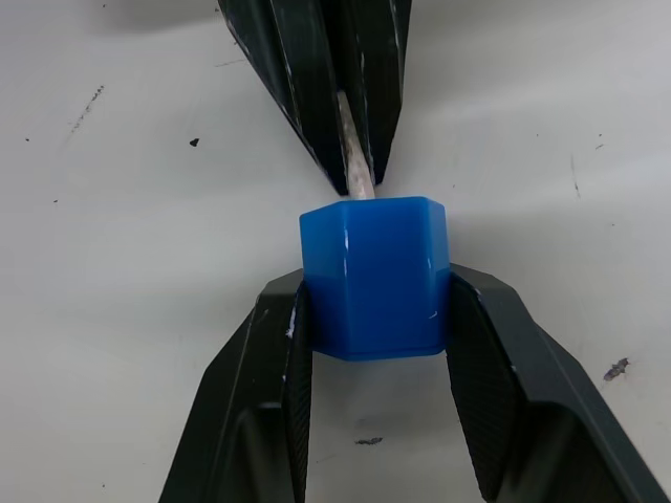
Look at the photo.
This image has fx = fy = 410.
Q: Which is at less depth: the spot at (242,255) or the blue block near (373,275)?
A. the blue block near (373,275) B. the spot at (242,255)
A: A.
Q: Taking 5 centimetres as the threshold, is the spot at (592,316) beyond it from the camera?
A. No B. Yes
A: B.
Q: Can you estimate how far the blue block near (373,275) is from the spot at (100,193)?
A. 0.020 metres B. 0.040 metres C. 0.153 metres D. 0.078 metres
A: D.
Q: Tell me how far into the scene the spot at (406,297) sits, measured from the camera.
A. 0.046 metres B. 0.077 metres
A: B.
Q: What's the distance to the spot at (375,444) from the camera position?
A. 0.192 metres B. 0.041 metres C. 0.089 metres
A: C.
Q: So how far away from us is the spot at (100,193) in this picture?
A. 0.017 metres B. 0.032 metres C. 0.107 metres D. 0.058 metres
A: C.
